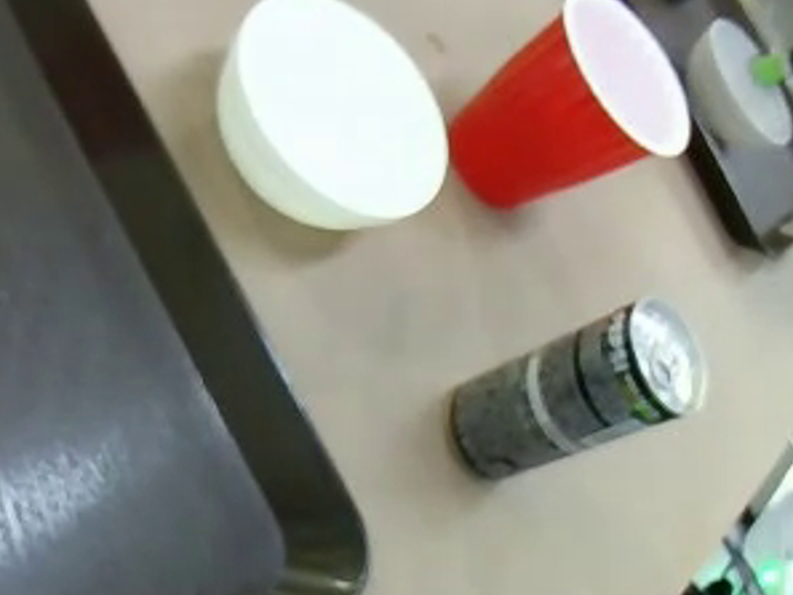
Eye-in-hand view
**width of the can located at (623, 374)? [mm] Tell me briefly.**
The can located at (623, 374) measures 48 millimetres across.

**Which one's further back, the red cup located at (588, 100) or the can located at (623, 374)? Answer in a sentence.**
Of the red cup located at (588, 100) and the can located at (623, 374), the one farther from the camera is the red cup.

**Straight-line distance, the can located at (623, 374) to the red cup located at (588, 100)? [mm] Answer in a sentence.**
A straight line from the can located at (623, 374) to the red cup located at (588, 100) would be 147 millimetres long.

